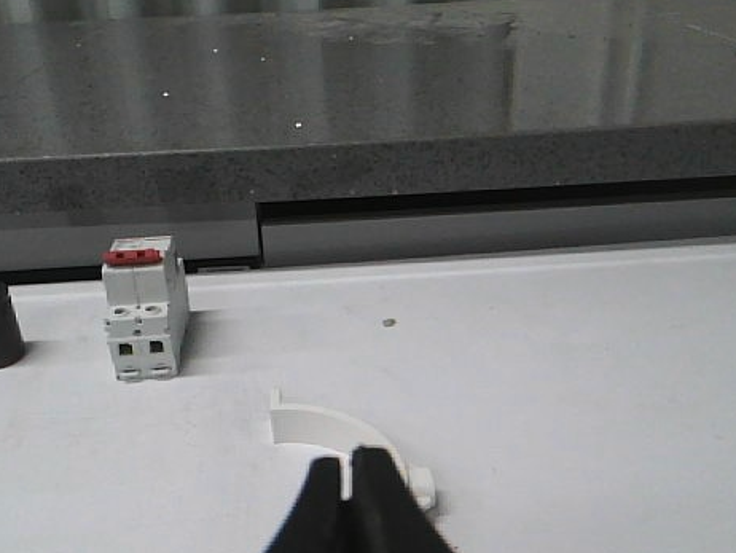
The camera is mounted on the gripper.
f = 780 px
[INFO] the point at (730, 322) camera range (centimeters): 50.0
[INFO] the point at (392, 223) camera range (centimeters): 59.1
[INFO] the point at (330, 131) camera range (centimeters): 55.5
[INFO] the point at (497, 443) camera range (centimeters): 39.9
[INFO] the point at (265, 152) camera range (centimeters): 52.8
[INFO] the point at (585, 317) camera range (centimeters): 51.0
